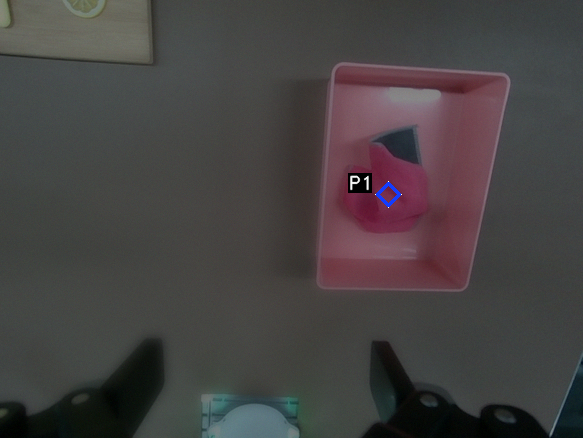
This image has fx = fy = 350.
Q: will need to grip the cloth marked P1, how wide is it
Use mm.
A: Roughly 139 millimetres.
